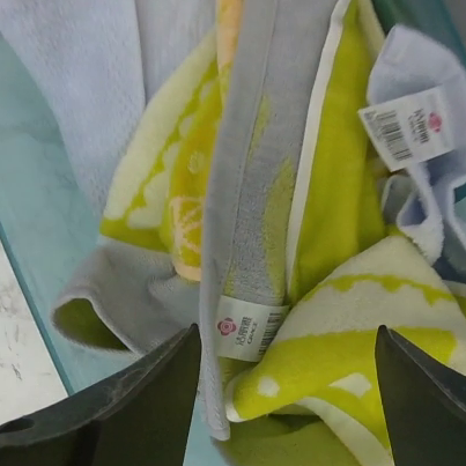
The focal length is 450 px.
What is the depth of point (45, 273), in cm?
24.3
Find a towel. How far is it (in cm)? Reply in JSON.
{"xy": [76, 46], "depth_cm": 25.4}
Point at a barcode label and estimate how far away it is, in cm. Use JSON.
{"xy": [407, 130], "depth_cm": 20.1}
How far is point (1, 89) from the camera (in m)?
0.256
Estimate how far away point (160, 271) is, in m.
0.252
